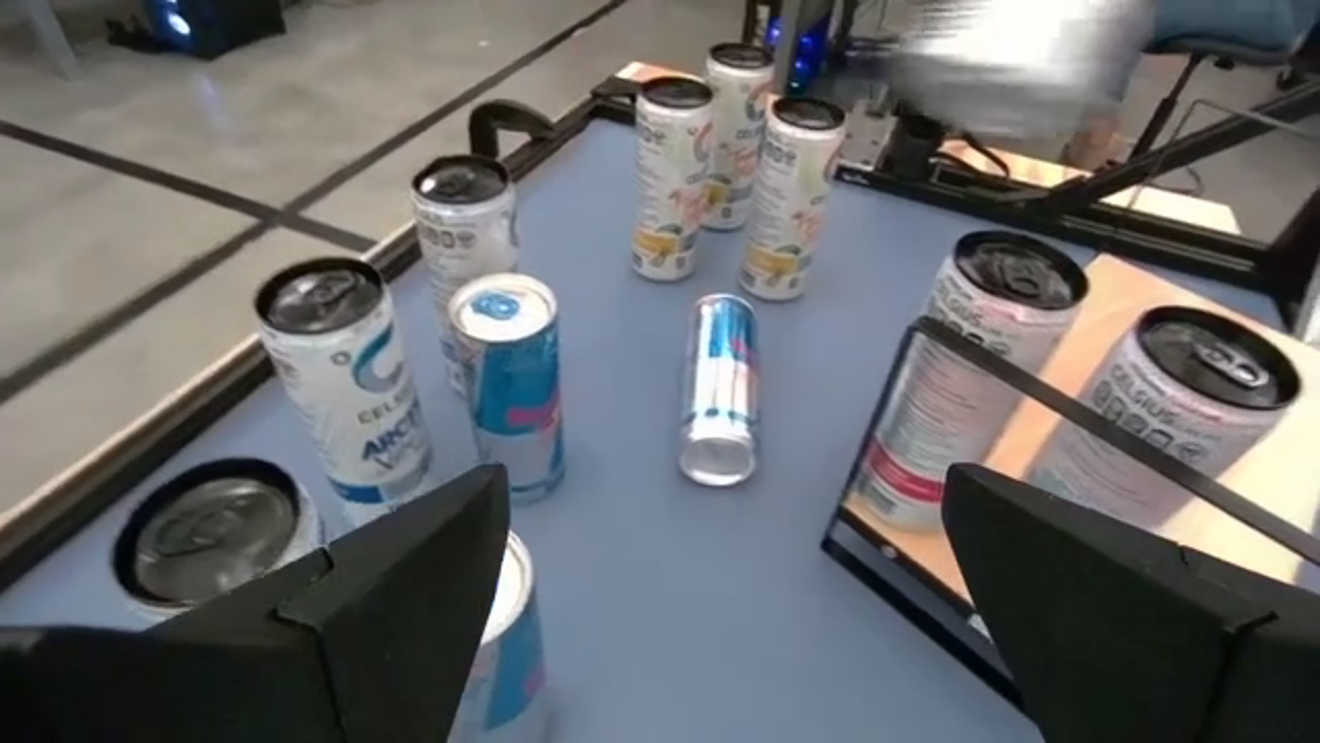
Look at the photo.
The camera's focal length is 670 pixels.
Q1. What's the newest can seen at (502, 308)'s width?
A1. 46 mm

